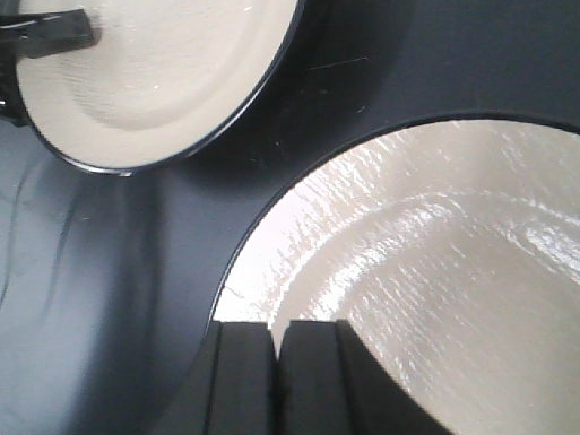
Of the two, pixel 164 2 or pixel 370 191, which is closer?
pixel 370 191

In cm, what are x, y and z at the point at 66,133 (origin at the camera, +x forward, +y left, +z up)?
(33.9, 13.6, 5.1)

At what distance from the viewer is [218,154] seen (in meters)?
0.343

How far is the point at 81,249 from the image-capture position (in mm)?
391

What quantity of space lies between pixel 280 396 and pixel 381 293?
0.151 m

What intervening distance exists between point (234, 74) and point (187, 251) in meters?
0.113

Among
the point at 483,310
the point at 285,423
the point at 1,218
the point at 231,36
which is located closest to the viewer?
the point at 285,423

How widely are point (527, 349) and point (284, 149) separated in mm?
166

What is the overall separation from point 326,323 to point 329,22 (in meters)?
0.247

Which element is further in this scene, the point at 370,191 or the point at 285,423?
the point at 370,191

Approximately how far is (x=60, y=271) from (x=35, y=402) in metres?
0.090

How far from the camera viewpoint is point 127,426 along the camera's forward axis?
0.338 metres

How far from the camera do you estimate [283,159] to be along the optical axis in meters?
0.317

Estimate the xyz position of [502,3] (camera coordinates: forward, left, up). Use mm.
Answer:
(270, -101, 102)

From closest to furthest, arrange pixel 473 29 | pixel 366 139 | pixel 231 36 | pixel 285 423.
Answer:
pixel 285 423 < pixel 366 139 < pixel 473 29 < pixel 231 36

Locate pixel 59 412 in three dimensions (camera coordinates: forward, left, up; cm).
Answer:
(37.0, 15.2, -12.9)

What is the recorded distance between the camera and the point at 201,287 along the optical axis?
32.9 centimetres

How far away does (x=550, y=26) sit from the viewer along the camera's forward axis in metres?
0.256

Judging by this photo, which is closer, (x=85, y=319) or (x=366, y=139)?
(x=366, y=139)

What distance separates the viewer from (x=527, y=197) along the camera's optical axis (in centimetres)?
20.7

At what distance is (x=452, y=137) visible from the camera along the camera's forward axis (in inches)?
8.65

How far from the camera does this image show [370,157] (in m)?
0.237

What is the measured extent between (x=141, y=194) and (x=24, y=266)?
12.2cm
